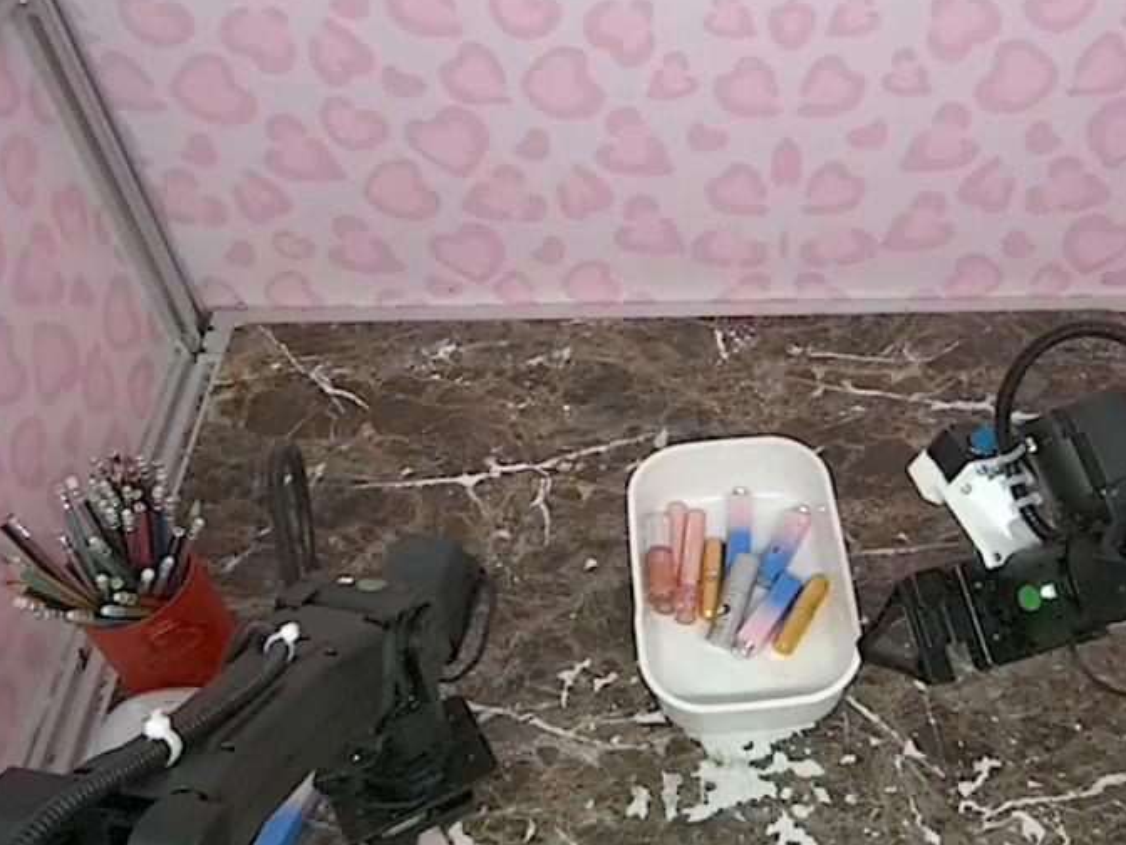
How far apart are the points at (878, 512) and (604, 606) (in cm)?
25.1
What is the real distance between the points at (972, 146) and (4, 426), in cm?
85.1
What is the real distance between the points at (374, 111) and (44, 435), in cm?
39.0
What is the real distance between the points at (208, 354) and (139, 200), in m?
0.171
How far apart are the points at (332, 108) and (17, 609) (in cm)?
49.0
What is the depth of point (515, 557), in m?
1.058
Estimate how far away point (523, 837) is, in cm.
90.8
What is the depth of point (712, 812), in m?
0.916
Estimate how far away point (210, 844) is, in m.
0.451
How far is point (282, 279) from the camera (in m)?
1.249
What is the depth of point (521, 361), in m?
1.213
